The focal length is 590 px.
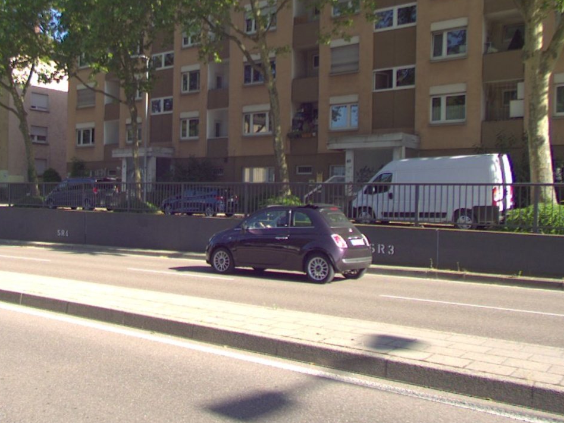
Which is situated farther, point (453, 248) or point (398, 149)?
point (398, 149)

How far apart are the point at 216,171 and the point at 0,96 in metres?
16.8

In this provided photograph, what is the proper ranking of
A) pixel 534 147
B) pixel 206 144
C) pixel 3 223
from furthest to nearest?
pixel 206 144, pixel 534 147, pixel 3 223

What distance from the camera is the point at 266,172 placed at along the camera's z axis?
32341 mm

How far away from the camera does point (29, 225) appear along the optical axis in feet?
71.6

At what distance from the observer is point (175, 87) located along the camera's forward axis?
1401 inches

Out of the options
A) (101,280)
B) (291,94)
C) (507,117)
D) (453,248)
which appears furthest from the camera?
(291,94)

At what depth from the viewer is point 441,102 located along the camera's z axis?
2745 centimetres

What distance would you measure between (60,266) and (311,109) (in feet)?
69.1

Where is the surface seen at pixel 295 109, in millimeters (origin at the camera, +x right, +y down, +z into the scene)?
(656, -5221, 31801)

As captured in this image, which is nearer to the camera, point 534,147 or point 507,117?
point 534,147

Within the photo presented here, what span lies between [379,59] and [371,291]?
66.1 ft

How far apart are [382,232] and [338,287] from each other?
1.25 metres

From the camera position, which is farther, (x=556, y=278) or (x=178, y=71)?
(x=178, y=71)

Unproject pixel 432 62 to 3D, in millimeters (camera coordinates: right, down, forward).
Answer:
(6472, -6388, 27496)

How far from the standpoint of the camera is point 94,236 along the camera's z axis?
65.0 ft

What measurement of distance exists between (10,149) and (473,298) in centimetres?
4384

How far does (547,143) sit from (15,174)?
39.6 metres

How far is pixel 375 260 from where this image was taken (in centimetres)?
1092

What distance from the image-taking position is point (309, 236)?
11.6 metres

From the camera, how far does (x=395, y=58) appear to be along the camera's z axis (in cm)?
2854

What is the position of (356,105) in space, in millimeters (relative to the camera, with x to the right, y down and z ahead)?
(3485, -4990, 29569)

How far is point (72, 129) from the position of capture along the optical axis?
4096cm
